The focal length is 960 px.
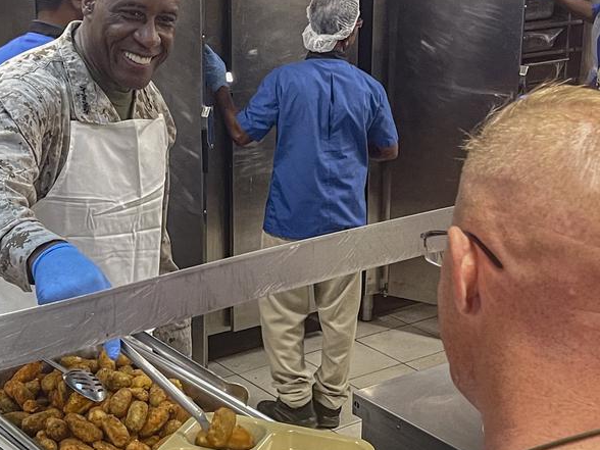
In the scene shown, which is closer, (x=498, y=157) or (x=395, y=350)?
(x=498, y=157)

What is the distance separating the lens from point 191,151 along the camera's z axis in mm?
3755

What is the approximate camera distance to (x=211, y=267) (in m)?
1.26

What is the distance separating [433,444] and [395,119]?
3.10 m

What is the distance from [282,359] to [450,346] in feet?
9.90

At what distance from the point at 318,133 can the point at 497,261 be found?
293 cm

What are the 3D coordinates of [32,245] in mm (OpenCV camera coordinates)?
(-440, 34, 1561)

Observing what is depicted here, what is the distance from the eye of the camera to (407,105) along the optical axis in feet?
15.3

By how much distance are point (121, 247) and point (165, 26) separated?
0.56m

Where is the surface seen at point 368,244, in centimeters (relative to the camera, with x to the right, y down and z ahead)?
(10, 3, 146)

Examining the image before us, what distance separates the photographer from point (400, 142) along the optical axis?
186 inches

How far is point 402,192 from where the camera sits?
473 cm

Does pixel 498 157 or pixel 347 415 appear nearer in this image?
pixel 498 157

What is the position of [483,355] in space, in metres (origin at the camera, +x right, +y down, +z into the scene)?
(0.18, 0.13, 0.95)

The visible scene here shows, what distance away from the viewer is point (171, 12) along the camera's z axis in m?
2.37

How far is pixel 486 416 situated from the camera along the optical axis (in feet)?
3.17

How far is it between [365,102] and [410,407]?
2.16 meters

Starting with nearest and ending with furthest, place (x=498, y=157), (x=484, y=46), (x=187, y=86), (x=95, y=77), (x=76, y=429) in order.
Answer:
(x=498, y=157), (x=76, y=429), (x=95, y=77), (x=187, y=86), (x=484, y=46)

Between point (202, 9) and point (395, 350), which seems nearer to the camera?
point (202, 9)

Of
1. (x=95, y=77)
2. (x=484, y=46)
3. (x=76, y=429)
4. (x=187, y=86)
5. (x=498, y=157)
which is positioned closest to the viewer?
(x=498, y=157)

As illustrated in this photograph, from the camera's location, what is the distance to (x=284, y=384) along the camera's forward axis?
3.99 m

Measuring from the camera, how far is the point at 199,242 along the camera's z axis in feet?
12.9

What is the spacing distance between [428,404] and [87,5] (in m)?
1.26
